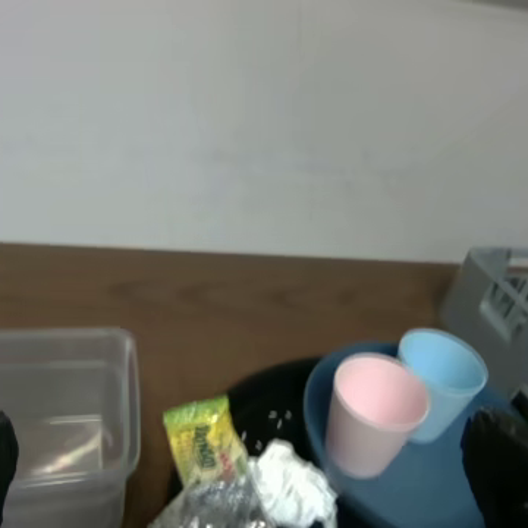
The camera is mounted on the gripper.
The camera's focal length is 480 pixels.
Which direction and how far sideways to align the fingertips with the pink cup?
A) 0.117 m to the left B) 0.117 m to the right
B

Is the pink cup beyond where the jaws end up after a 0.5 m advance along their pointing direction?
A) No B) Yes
A

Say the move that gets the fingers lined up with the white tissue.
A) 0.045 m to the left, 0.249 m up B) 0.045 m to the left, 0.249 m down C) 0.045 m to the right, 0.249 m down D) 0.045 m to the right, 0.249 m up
C

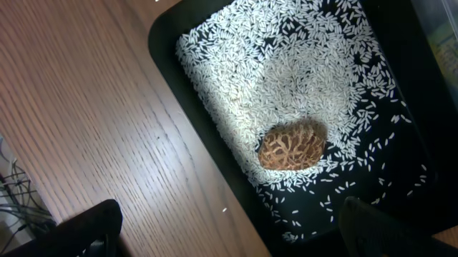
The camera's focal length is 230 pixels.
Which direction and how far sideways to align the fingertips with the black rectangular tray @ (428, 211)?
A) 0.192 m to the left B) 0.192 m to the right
B

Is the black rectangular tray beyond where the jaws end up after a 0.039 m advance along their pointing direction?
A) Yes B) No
A

